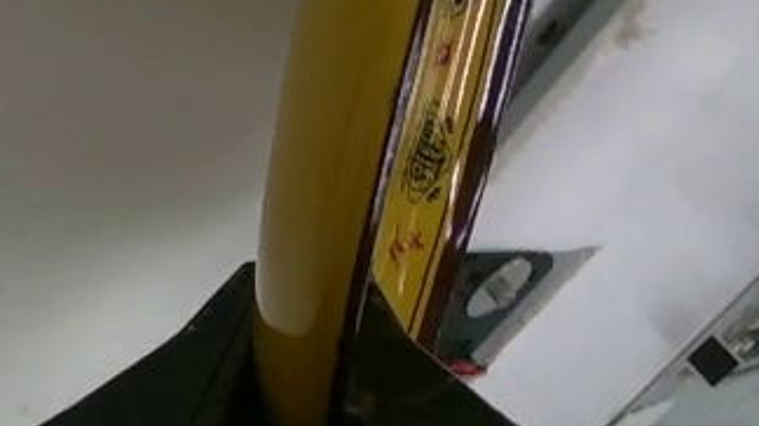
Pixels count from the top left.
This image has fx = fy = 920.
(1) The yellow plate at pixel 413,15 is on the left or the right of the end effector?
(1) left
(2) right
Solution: (2)
